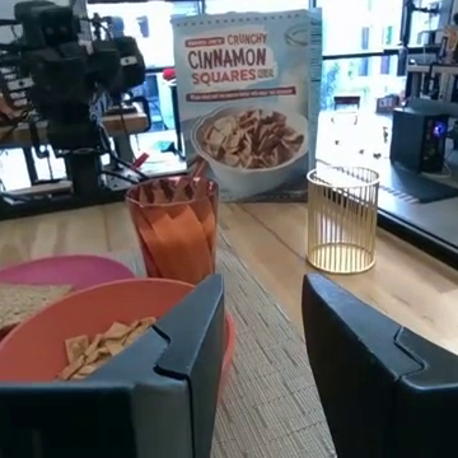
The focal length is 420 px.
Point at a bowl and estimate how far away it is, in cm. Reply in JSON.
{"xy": [244, 182], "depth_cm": 71.4}
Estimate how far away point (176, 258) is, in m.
0.39
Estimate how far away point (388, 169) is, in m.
3.45
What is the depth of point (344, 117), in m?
3.84
